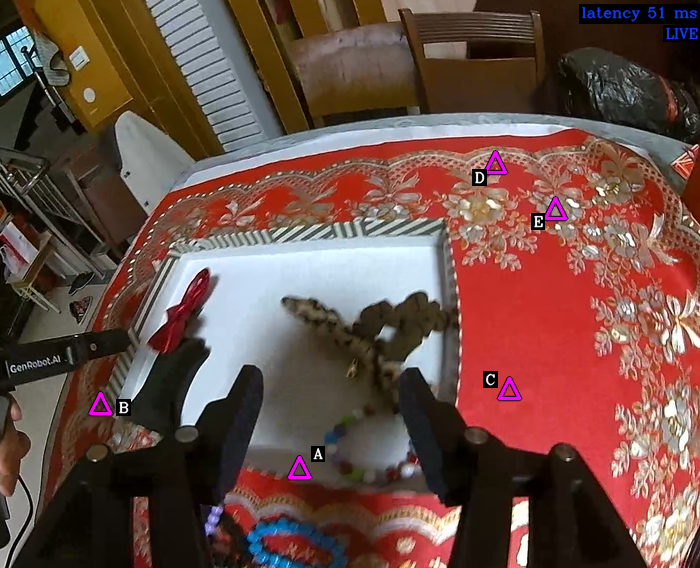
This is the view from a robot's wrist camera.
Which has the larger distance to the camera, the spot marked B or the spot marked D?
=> spot marked D
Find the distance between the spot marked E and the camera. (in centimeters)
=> 30.1
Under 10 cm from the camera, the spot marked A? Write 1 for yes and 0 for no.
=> 0
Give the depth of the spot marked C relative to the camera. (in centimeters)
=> 21.0
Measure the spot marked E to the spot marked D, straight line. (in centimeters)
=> 11.0
